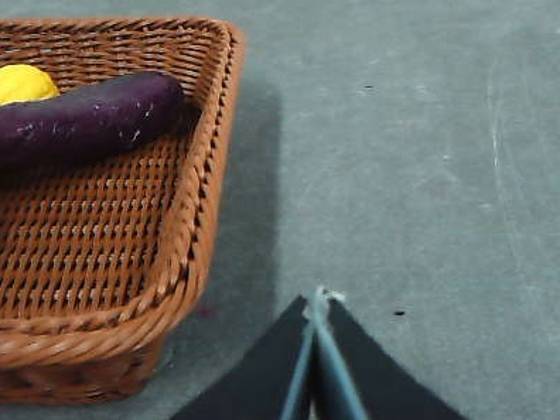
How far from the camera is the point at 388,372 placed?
9.4 centimetres

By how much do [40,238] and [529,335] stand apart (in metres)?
0.23

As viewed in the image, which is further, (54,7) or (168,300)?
(54,7)

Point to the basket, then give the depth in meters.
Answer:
(200, 204), 0.239 meters

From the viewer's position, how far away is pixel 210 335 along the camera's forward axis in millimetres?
284

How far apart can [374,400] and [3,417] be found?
0.698ft

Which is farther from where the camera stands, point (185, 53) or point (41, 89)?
point (185, 53)

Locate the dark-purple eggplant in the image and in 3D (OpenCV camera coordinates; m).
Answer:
(72, 125), at (-0.105, -0.043, 0.332)

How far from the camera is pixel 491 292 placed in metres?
0.30

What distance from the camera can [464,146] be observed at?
406mm

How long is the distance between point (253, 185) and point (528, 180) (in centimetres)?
16.4

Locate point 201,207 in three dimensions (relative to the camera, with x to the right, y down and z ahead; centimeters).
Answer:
(-2.9, -0.1, 23.8)

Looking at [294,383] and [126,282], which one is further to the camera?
[126,282]

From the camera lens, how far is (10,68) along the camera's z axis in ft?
1.22

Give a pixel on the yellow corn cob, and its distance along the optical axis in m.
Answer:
[2, 94], 0.347 m

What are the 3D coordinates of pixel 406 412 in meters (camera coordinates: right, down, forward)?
(0.017, 0.027, 0.084)

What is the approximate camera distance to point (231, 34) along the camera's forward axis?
0.39 m

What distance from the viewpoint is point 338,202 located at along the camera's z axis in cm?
35.9

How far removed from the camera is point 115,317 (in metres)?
0.20

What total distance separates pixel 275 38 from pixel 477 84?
0.597ft
